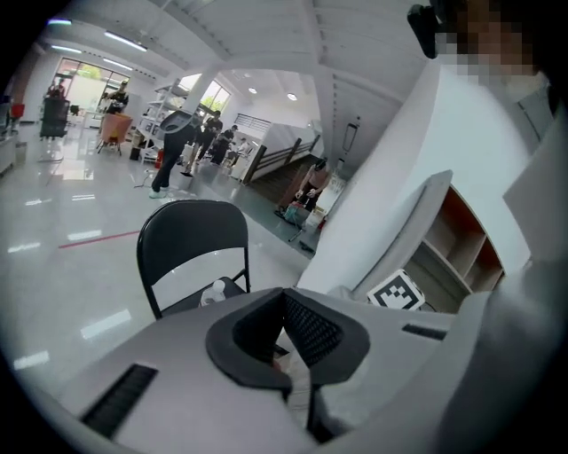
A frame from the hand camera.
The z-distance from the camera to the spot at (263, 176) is 4.44 m.
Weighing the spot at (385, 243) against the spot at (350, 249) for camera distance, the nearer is the spot at (385, 243).
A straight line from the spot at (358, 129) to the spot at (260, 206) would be 2.81 m long.
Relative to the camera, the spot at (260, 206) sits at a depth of 2.71 m.
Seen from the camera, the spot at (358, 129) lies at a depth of 2.36 m.
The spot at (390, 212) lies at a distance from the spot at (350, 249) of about 0.28 m.
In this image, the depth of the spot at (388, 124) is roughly 1.76 m.
